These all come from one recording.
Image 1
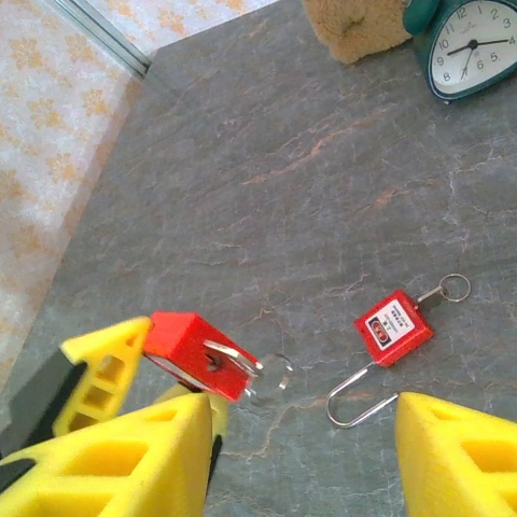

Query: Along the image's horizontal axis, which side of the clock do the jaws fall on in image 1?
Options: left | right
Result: left
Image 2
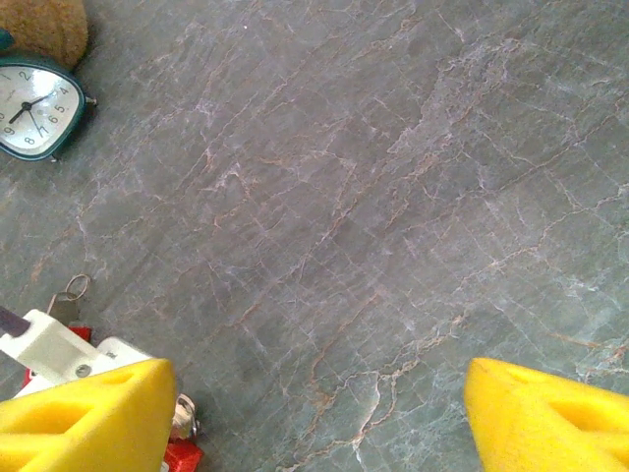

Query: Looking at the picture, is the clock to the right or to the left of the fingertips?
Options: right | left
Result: left
